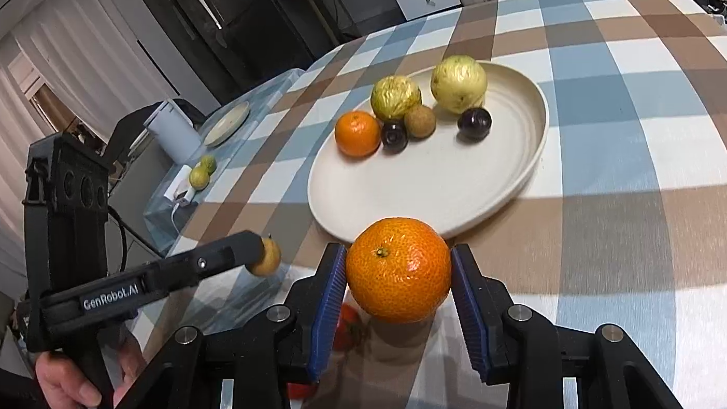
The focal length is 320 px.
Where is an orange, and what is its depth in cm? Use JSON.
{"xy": [398, 265], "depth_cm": 10.5}
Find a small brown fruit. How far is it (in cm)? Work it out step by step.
Pixel: (421, 122)
Edges: (416, 105), (424, 137)
Apparent span = √((424 - 416)² + (137 - 105)²) = 33 px
Actual span ≈ 2.7 cm
Depth = focal length × actual span / apparent span = 320 × 2.7 / 33 = 26.2 cm
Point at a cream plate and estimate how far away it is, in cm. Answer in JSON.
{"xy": [225, 127], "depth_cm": 91.1}
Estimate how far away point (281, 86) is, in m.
0.969
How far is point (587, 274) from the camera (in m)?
0.140
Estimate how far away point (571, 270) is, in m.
0.146
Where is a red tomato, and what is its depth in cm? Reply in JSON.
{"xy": [349, 328], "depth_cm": 16.1}
